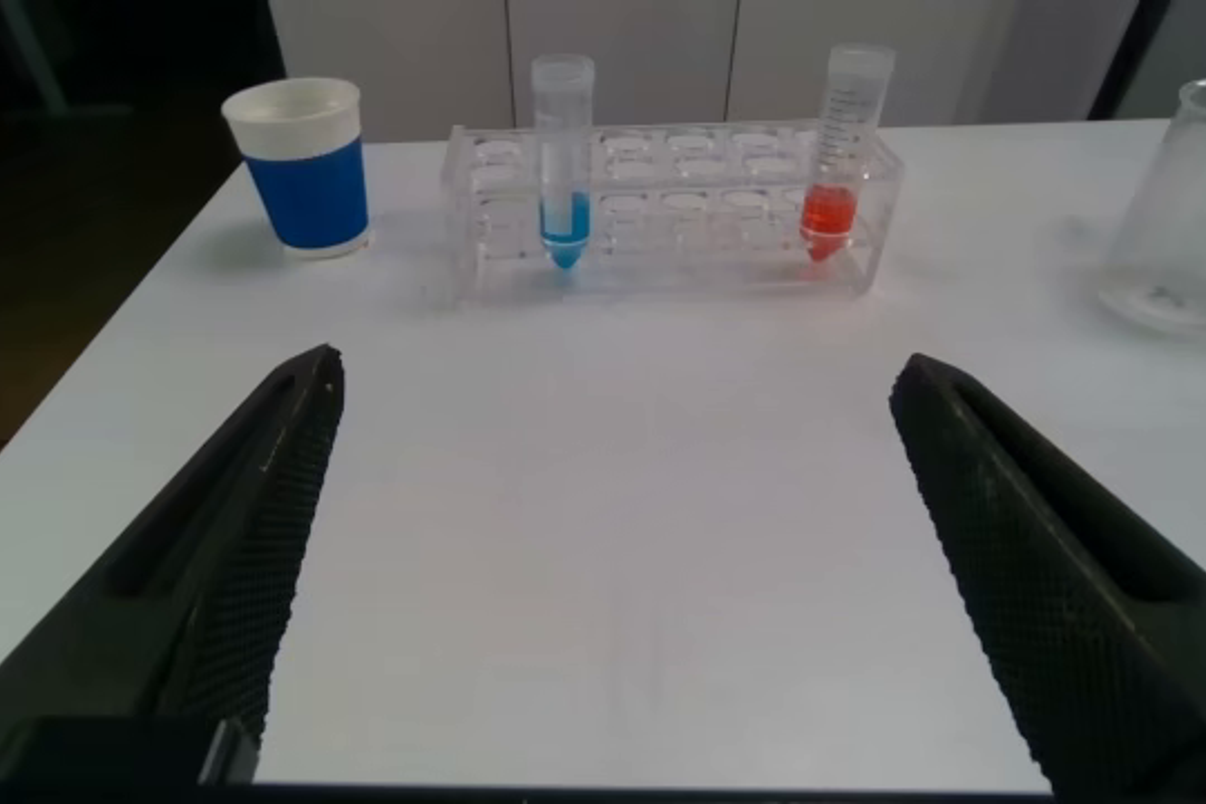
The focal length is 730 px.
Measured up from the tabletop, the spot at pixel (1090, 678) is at 158 millimetres.
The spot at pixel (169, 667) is 166 millimetres above the tabletop.
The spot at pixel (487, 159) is 65 millimetres above the tabletop.
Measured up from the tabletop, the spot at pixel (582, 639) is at 0 millimetres.
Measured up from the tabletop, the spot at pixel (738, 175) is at 61 millimetres.
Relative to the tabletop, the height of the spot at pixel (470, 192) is 58 millimetres.
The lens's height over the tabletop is 229 millimetres.
